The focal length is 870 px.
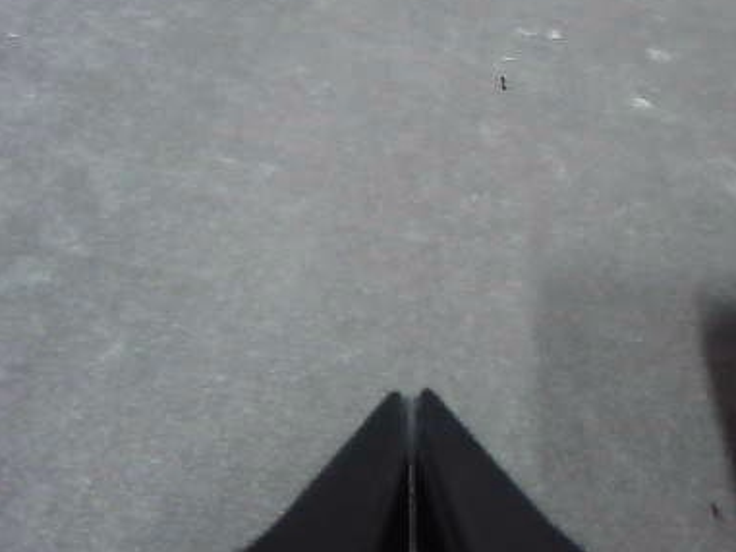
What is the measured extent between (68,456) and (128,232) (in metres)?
0.100

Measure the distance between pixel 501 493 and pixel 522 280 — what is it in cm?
25.2

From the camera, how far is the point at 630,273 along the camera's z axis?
1.169 ft

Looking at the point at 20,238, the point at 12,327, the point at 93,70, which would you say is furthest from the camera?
the point at 93,70

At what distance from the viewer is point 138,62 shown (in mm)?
427

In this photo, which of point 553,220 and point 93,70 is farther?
point 93,70

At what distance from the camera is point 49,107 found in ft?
1.267

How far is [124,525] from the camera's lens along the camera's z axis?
0.791ft

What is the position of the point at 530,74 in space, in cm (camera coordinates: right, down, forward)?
(9.2, -11.4, 48.4)

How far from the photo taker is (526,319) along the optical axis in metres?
0.326

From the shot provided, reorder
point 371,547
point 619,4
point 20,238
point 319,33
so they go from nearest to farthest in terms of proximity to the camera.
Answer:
point 371,547 → point 20,238 → point 319,33 → point 619,4

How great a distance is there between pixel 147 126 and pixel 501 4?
0.276 m

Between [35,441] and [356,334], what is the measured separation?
0.104 m

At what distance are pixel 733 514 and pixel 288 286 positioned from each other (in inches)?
6.46

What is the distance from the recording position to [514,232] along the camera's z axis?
1.204 ft

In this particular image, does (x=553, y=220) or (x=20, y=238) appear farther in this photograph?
(x=553, y=220)

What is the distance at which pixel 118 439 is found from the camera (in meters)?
0.261

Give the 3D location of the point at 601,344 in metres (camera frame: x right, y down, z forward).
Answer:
(0.086, 0.025, 0.321)

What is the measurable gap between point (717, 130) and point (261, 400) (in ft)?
1.032

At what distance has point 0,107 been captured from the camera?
1.249 feet

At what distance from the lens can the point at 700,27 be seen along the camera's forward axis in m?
0.579

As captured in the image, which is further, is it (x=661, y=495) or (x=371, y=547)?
(x=661, y=495)

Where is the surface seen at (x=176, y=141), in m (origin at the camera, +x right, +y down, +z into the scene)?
(-0.082, -0.058, 0.381)
